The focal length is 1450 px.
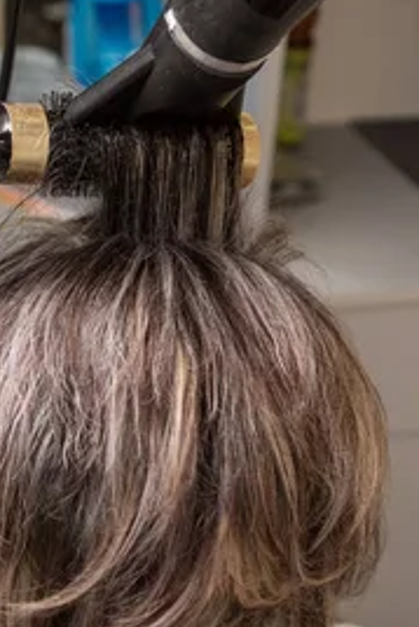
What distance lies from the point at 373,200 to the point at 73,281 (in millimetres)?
986

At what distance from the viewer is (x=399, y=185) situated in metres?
1.72

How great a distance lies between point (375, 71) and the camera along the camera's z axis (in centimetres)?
188

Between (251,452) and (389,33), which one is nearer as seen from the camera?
(251,452)

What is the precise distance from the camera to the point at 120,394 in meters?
0.70

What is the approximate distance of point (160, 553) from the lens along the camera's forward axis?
2.32ft

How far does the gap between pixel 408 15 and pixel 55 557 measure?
4.17 ft

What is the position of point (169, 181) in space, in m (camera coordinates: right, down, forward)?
(-0.02, -0.07, 0.74)

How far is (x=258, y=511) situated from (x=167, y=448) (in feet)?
0.19

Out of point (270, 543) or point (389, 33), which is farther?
point (389, 33)

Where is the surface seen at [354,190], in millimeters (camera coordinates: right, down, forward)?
(169, -144, 1694)

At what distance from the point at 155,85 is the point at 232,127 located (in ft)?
0.22

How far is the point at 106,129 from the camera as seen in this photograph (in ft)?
2.38

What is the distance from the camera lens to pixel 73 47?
1.50 meters

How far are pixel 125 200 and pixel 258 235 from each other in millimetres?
97

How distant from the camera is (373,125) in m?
1.89

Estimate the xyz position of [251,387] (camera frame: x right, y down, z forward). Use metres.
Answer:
(0.02, 0.04, 0.72)

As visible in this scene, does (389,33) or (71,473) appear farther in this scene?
(389,33)

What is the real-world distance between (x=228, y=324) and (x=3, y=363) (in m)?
0.11

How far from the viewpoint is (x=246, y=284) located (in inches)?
29.3

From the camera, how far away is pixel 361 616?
67.4 inches
